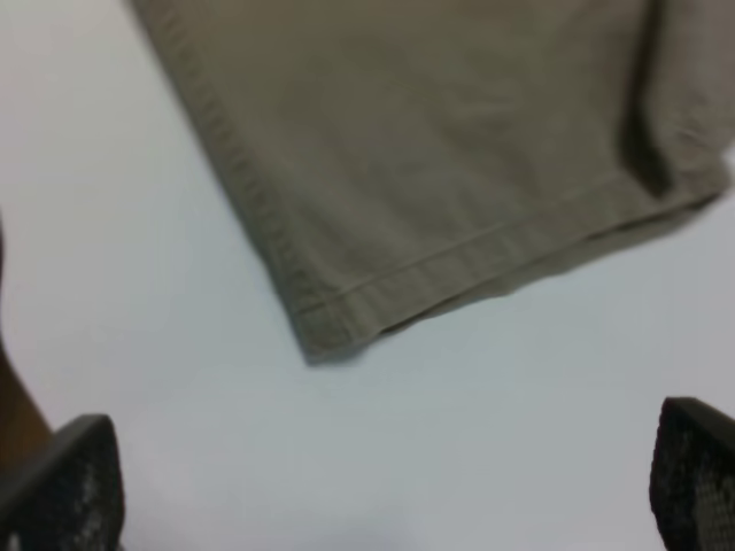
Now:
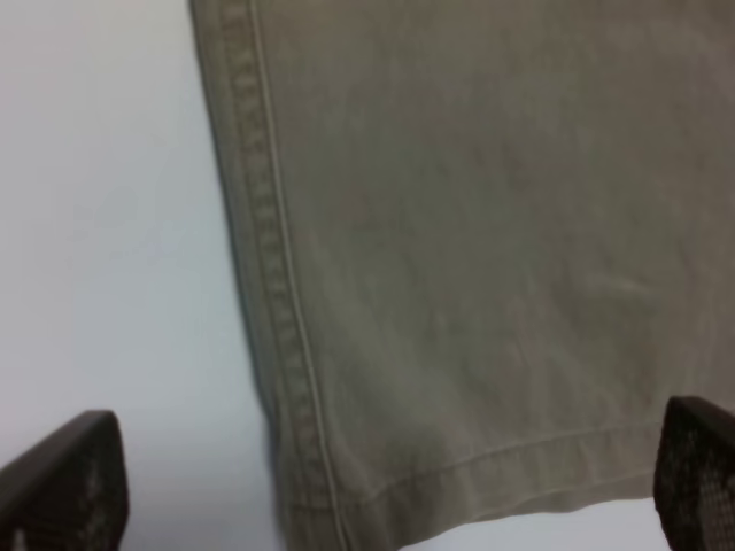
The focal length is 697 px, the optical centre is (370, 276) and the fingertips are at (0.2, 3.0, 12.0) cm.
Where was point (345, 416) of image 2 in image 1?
[312, 239]
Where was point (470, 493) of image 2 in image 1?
[425, 285]
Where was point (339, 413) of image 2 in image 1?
[307, 238]
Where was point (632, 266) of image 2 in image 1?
[487, 91]
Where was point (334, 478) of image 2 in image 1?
[317, 280]
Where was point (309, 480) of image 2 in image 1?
[299, 287]
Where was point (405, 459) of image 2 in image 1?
[366, 265]
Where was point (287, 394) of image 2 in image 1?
[269, 232]
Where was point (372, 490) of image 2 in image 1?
[348, 287]
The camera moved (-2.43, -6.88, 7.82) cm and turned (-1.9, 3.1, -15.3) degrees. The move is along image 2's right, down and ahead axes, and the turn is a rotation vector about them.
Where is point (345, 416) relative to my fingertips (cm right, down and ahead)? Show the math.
Same point in image 1: (312, 239)
Lens distortion: small
Without the rotation = (312, 239) rotated by (1.9, -3.1, 15.3) degrees = (289, 197)
Parallax in y = 197 - 416 = -219 px
Pixels from centre = 197 - 276 = -79 px
Depth = (focal length * move down - pixels from centre * move ahead) / parallax = (697 * (-6.88) - (-79) * 7.82) / (-219) = (-4795.36 - (-617.78)) / (-219) = -4177.58 / (-219) = 19.1 cm
Right of the camera = (x - centre x) * depth / focal length = (345 - 370) * 19.1 / 697 = -0.7 cm
Down from the camera = (y - centre y) * depth / focal length = (416 - 276) * 19.1 / 697 = 3.8 cm
Offset = (right, down, depth) - fingertips = (-0.7, 3.8, 19.1) - (0.2, 3.0, 12.0) = (-0.9, 0.8, 7.1) cm
Between the fingers? no
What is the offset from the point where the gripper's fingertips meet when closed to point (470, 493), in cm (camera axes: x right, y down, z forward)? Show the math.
Same point in image 1: (425, 285)
Lens distortion: small
Without the rotation = (425, 285) rotated by (1.9, -3.1, 15.3) degrees = (386, 271)
Parallax in y = 271 - 493 = -222 px
Pixels from centre = 271 - 276 = -5 px
Depth = (focal length * move down - pixels from centre * move ahead) / parallax = (697 * (-6.88) - (-5) * 7.82) / (-222) = (-4795.36 - (-39.1)) / (-222) = -4756.26 / (-222) = 21.4 cm
Right of the camera = (x - centre x) * depth / focal length = (470 - 370) * 21.4 / 697 = 3.1 cm
Down from the camera = (y - centre y) * depth / focal length = (493 - 276) * 21.4 / 697 = 6.7 cm
Offset = (right, down, depth) - fingertips = (3.1, 6.7, 21.4) - (0.2, 3.0, 12.0) = (2.9, 3.7, 9.4) cm
Between the fingers? no
